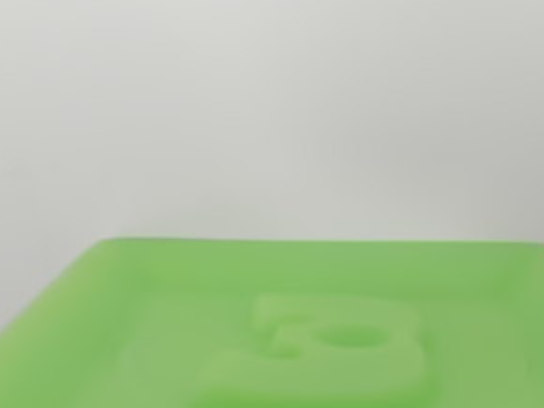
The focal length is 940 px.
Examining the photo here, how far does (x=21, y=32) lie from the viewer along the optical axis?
10.9 centimetres

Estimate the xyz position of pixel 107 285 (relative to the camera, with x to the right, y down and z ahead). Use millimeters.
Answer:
(-18, 9, 103)

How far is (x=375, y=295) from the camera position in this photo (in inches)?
4.14

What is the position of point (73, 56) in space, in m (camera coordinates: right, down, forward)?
(-0.022, -0.016, 0.109)

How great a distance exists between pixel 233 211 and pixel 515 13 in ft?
0.13

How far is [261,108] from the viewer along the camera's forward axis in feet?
0.36

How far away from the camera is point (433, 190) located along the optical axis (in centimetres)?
10.9

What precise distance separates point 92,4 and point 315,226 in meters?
0.04

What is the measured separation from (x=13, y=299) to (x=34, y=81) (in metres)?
0.03

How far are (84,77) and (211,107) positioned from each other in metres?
0.01

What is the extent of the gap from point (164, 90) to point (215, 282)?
0.02 metres

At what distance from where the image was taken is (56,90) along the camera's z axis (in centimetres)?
11.0

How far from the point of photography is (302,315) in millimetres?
97

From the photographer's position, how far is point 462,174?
109mm

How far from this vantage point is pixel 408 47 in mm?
106

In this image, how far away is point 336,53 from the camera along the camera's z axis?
4.22 inches

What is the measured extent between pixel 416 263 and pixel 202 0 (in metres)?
0.04

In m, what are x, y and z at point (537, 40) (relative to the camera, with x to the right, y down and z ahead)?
(0.030, -0.018, 0.105)
